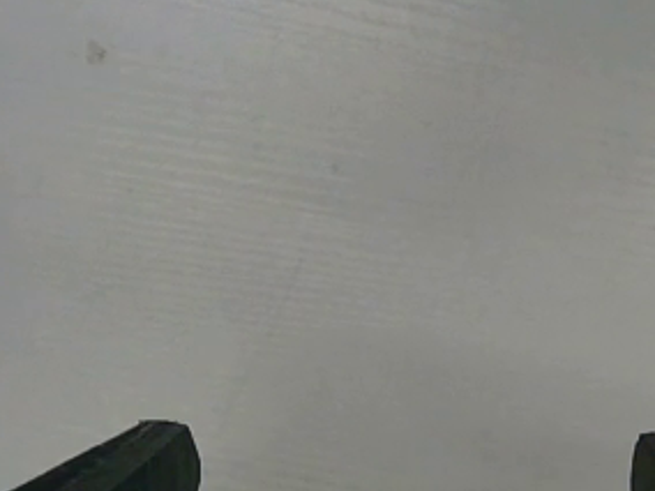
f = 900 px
Give the depth of the spot at x=432, y=369 relative to the camera.

Looks like 281 millimeters.

For this image, determine the depth of the spot at x=155, y=409.

Somewhere near 285 millimeters.

Tell me the distance between the spot at x=155, y=409 and the spot at x=95, y=153.

79 millimeters

From where this photo was taken, how far away is the spot at x=342, y=33?

That's 272 millimeters.

